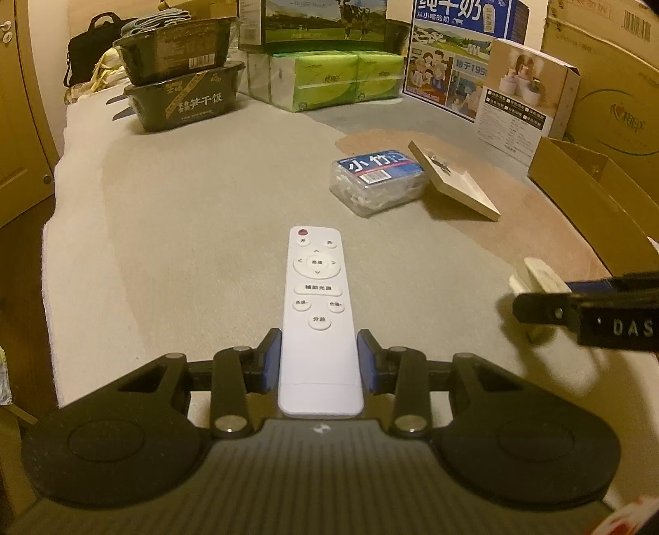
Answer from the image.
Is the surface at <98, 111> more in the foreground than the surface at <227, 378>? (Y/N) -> N
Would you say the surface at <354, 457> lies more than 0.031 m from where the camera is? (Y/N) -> Y
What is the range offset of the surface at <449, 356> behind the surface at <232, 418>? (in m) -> 0.11 m
